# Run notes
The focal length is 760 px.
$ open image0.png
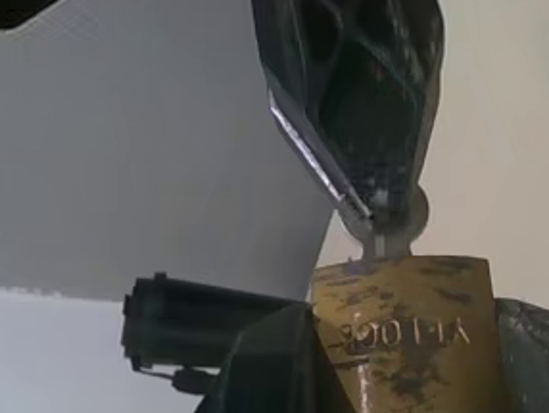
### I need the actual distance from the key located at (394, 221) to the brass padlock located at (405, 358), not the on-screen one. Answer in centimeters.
2.3 centimetres

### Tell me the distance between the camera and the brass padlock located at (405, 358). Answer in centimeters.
8.9 centimetres

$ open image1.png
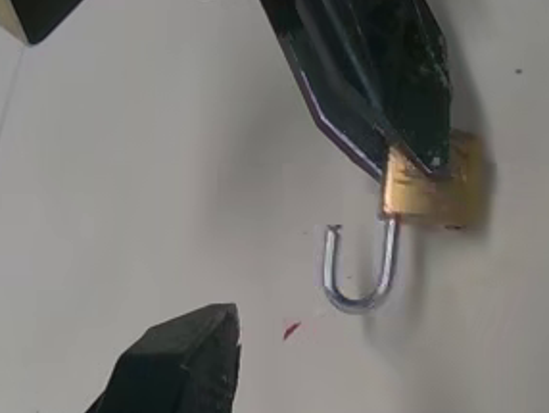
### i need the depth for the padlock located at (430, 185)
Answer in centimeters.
17.7 centimetres

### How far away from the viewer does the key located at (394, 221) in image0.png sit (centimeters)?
10.5 centimetres

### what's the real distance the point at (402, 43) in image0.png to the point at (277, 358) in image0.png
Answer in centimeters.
5.0 centimetres

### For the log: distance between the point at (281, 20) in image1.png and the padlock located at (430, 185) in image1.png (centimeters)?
5.5 centimetres

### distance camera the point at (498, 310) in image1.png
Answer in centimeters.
16.6 centimetres

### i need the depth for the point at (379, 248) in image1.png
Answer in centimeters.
19.8 centimetres

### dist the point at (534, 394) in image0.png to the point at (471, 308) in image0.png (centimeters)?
1.6 centimetres

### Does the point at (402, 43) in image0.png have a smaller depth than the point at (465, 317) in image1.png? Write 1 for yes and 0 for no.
1

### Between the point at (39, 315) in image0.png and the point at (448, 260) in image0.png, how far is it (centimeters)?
85.0 centimetres

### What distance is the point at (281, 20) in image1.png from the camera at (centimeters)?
19.1 centimetres

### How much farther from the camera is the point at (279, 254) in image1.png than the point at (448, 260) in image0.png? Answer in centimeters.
12.8 centimetres

